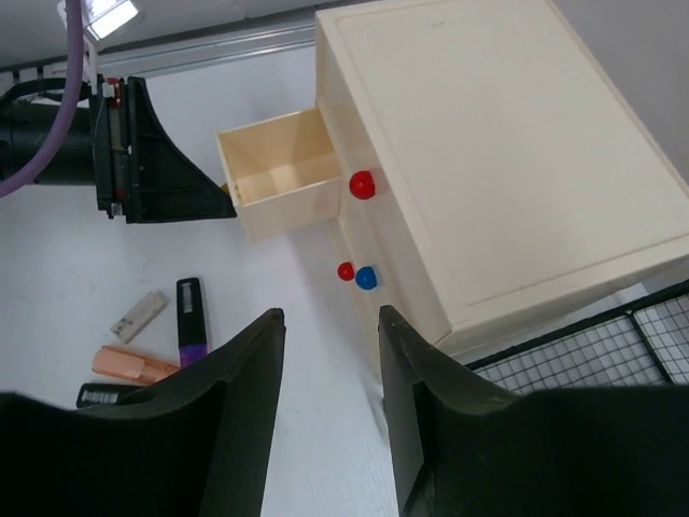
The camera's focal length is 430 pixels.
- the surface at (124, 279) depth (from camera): 45 cm
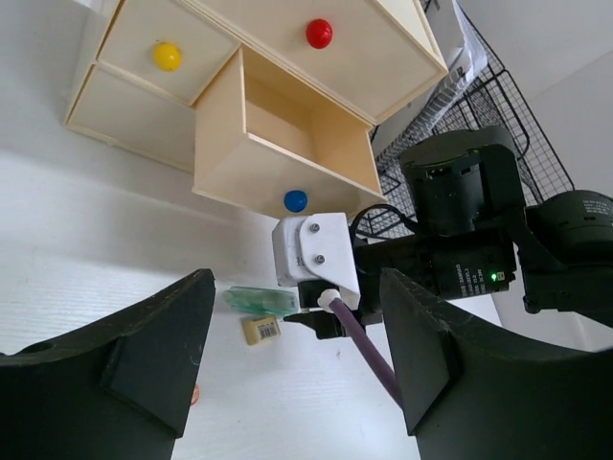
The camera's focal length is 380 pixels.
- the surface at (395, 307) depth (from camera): 12 cm
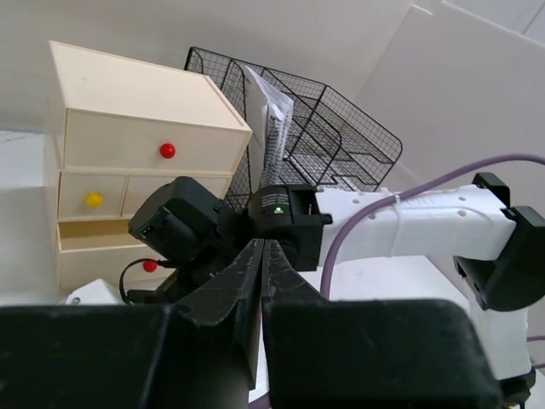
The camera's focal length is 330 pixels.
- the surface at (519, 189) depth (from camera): 74 cm
